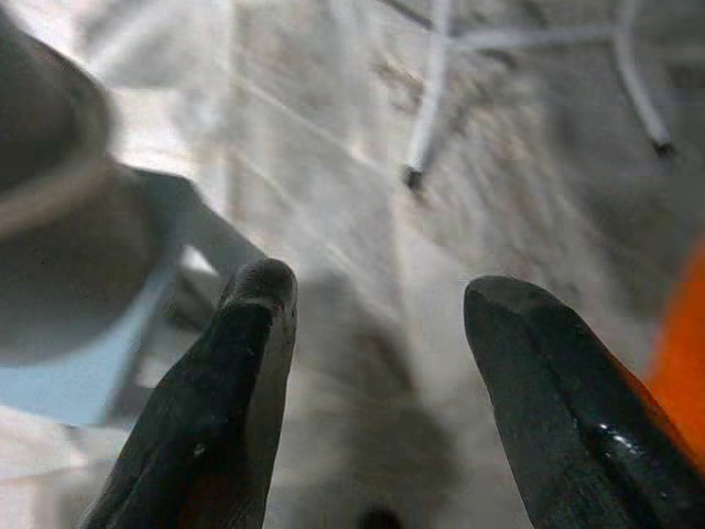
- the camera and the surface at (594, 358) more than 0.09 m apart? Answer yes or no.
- no
